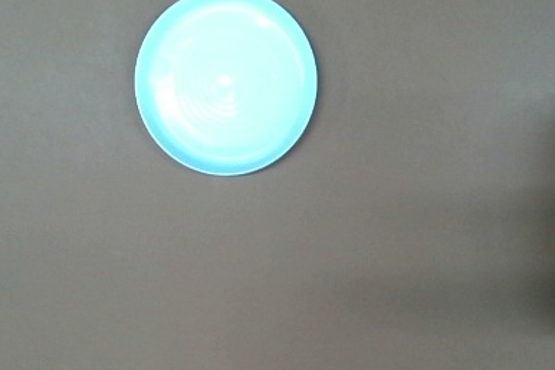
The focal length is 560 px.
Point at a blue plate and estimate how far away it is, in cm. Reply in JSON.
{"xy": [226, 69], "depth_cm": 57.1}
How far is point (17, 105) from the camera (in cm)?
59.3
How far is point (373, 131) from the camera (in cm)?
58.2
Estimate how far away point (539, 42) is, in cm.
56.2
